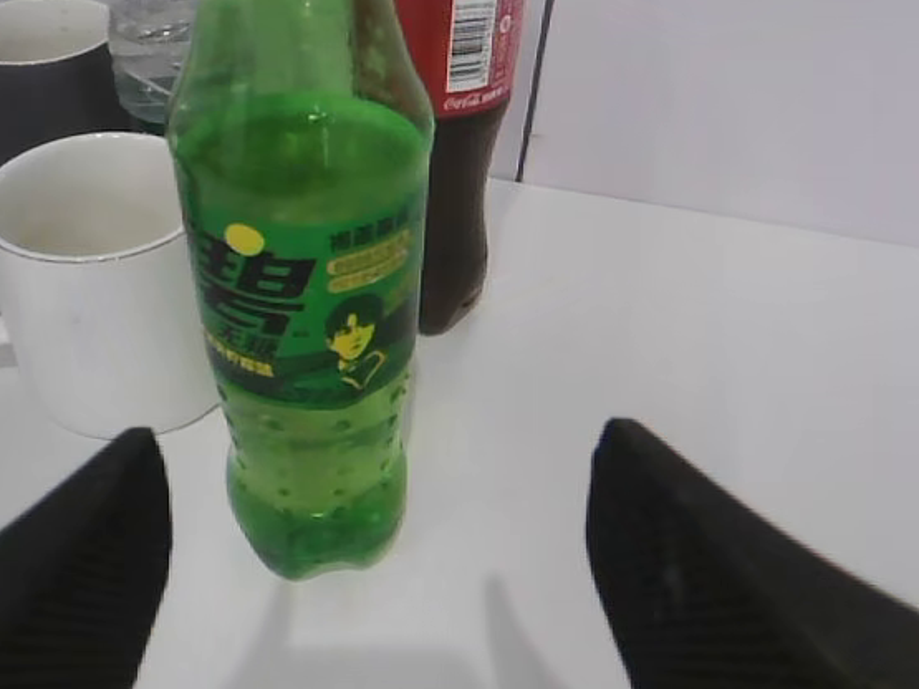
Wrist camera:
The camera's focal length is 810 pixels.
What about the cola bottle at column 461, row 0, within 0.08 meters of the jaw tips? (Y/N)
N
